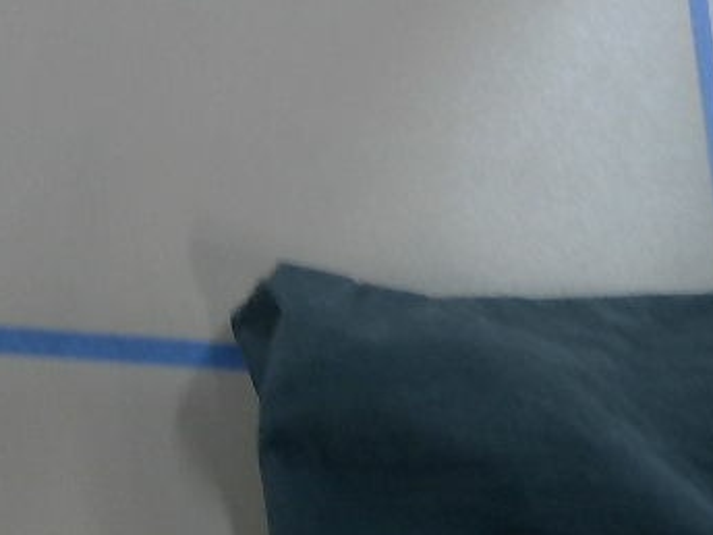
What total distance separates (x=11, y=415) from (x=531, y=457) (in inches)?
6.99

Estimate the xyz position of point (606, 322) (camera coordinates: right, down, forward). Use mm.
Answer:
(97, 21, 369)

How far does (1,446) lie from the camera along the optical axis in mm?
332

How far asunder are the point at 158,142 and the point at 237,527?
15.0 cm

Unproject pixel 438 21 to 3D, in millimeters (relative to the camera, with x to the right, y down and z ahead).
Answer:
(36, -108, 419)

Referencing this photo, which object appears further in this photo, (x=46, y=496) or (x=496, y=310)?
(x=496, y=310)

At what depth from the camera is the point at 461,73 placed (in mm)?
411

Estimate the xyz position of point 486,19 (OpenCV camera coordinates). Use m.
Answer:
(0.057, -0.110, 0.423)

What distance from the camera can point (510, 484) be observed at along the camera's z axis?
326 mm

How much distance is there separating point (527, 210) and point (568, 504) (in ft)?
0.406

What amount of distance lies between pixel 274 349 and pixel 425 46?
0.508ft

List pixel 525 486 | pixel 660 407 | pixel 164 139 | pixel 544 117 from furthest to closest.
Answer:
pixel 544 117 > pixel 164 139 > pixel 660 407 > pixel 525 486

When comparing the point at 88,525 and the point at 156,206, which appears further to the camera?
the point at 156,206

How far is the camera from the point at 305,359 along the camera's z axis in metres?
0.336

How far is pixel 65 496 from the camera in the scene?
0.329m

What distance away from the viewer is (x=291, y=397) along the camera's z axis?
1.092ft

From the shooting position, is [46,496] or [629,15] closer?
[46,496]

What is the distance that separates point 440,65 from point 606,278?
0.377 ft

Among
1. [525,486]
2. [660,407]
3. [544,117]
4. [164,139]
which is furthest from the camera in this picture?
[544,117]

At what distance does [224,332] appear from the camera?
1.172 feet

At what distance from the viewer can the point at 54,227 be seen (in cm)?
36.2

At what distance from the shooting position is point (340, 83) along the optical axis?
15.78 inches

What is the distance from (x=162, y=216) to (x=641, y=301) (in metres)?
0.189
